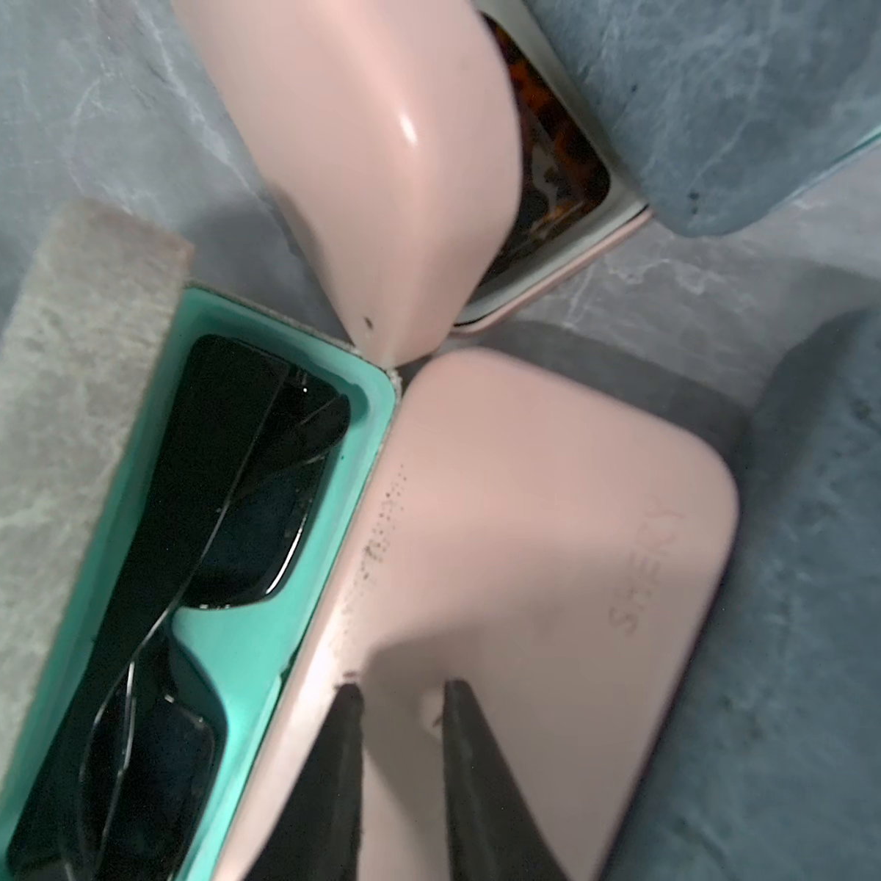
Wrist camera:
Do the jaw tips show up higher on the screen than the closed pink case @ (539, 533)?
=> no
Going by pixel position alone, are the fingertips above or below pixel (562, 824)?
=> above
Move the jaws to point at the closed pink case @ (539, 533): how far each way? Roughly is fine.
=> 0.03 meters to the right, 0.03 meters up
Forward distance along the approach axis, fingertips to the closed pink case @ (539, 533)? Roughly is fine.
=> 0.01 meters
